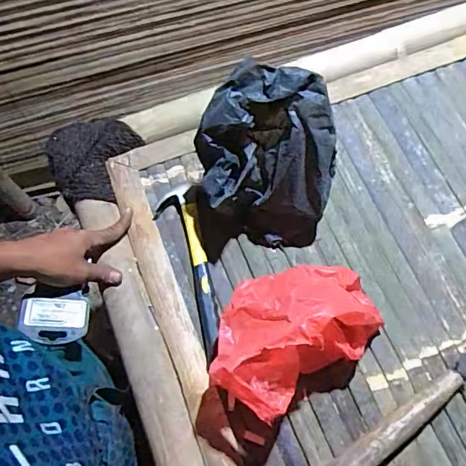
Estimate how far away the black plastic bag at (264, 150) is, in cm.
58.0
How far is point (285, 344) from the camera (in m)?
0.47
